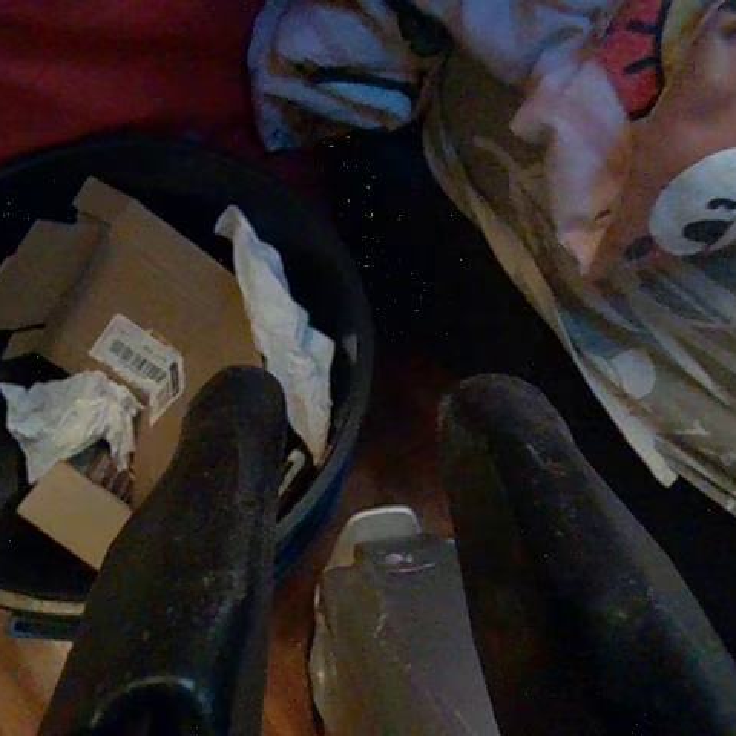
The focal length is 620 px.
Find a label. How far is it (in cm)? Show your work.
Location: (147, 361)
Edges: (109, 324), (175, 399)
Span in pixels = sqrt((175 - 109)**2 + (399 - 324)**2) = 100 px
Physical span ~ 7.2 cm
Depth = focal length * physical span / span in pixels = 620 * 7.2 / 100 = 44.6 cm
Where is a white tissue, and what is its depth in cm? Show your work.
Location: (55, 417)
Edges: (12, 433), (135, 416)
Span in pixels = sqrt((135 - 12)**2 + (433 - 416)**2) = 124 px
Physical span ~ 8.5 cm
Depth = focal length * physical span / span in pixels = 620 * 8.5 / 124 = 42.5 cm
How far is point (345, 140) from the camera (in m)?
0.461
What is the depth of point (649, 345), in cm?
34.3
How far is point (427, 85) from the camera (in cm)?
39.5
